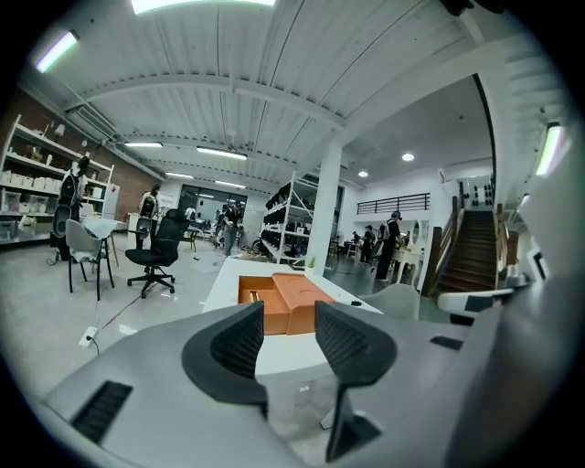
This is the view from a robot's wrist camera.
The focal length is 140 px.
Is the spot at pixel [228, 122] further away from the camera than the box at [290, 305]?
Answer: Yes
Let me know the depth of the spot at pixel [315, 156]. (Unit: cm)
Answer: 272.8 centimeters
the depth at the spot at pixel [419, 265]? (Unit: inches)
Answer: 93.0 inches
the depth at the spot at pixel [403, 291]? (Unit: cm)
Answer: 78.6 centimeters
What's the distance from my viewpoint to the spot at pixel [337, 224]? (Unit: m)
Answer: 5.045 meters
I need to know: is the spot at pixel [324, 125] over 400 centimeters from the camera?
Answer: No
